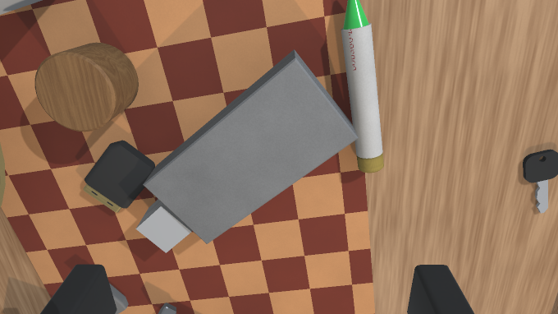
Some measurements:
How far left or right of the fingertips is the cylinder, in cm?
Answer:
left by 9.0 centimeters
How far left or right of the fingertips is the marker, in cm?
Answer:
right by 4.8 centimeters
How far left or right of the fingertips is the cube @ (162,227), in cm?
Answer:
left by 6.5 centimeters
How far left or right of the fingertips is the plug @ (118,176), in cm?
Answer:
left by 9.5 centimeters
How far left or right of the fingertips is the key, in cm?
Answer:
right by 16.6 centimeters
